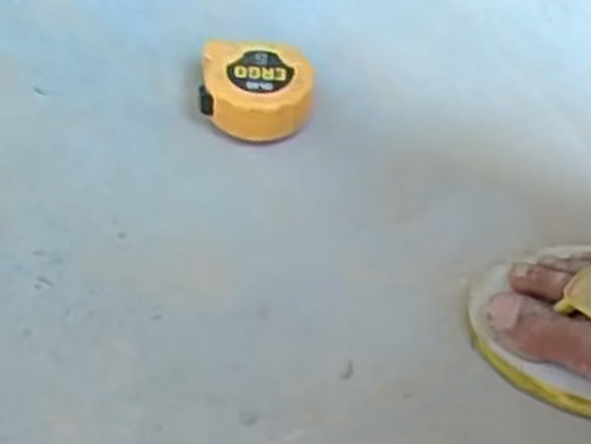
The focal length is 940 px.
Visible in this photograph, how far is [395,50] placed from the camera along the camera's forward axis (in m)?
0.611

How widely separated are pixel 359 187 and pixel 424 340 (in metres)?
0.107

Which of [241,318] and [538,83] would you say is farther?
[538,83]

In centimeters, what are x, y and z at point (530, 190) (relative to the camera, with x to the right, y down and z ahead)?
(14.0, -1.9, 55.5)

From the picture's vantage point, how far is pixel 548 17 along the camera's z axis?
64.6cm

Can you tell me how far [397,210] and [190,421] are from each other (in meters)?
0.174

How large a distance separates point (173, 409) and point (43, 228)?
13.6 cm

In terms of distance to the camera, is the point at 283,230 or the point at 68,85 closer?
the point at 283,230

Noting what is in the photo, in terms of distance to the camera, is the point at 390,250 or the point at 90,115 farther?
the point at 90,115

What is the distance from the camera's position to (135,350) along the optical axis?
0.481 metres

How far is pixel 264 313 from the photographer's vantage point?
49.9cm

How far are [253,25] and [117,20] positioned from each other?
0.300ft

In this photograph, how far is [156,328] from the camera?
1.611ft

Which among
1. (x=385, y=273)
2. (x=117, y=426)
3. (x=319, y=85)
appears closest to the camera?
(x=117, y=426)

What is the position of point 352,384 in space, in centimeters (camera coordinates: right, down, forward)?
(2.9, 8.2, 47.2)

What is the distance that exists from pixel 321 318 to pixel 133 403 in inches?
4.15

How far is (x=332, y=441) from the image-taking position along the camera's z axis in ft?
1.490

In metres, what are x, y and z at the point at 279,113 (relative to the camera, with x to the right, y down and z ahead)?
(-0.009, -0.063, 0.549)

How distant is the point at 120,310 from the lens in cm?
49.5

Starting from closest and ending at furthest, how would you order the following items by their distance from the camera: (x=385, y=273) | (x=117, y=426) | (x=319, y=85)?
(x=117, y=426) → (x=385, y=273) → (x=319, y=85)

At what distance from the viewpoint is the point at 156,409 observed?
0.462 m

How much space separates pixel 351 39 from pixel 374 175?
0.346ft

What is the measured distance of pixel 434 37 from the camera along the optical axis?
622 mm
